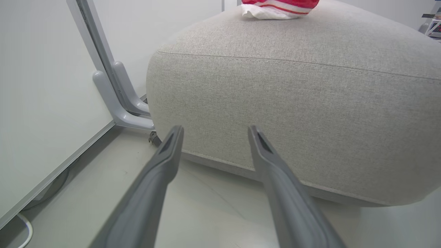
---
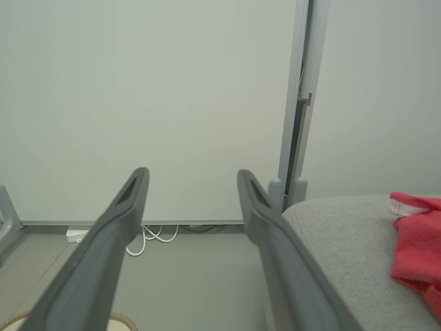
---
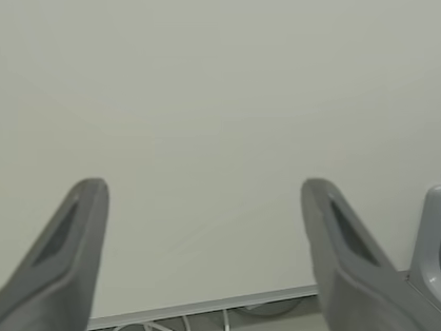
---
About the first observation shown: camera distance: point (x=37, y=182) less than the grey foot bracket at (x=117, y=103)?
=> Yes
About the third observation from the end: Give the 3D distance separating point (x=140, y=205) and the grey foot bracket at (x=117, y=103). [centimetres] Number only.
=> 59.9
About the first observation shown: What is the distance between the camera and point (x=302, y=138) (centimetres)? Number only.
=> 25.8
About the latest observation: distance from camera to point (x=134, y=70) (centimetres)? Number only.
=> 62.2
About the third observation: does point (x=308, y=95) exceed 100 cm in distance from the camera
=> No
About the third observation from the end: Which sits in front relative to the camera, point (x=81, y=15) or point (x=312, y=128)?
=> point (x=312, y=128)
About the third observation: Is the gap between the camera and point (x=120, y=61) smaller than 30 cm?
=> No
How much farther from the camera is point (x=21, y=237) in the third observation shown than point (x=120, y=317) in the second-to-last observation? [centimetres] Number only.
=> 26.4
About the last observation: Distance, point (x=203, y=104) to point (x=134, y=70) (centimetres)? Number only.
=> 10.0
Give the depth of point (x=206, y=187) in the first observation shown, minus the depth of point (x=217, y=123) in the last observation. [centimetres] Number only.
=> -22.8
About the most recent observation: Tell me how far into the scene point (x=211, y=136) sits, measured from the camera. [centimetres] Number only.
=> 68.5
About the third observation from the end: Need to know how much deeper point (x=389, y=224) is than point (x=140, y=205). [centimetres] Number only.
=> 29.0
